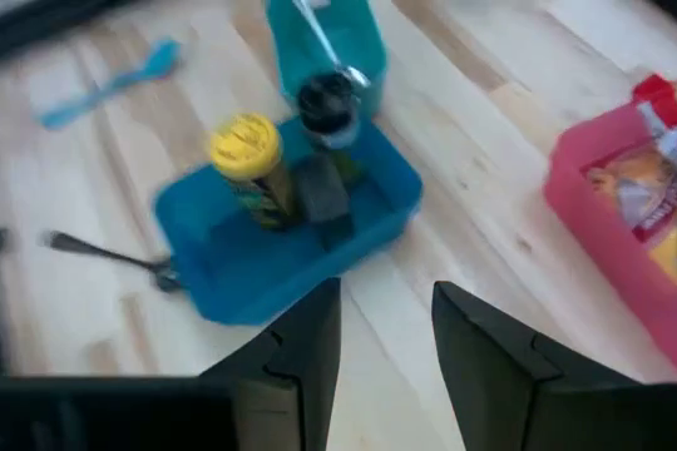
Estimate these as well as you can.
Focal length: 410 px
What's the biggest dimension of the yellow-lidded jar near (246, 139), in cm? 9.3 centimetres, roughly.
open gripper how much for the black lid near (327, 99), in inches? About 1.6 inches, judging by the image.
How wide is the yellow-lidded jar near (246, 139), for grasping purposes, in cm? The yellow-lidded jar near (246, 139): about 4.2 centimetres.
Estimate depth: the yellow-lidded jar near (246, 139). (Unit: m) It's about 0.279 metres away.
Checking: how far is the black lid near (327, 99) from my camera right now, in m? It's roughly 0.294 metres from the lens.
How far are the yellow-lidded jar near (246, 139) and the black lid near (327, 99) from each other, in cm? Straight line: 6.6 centimetres.
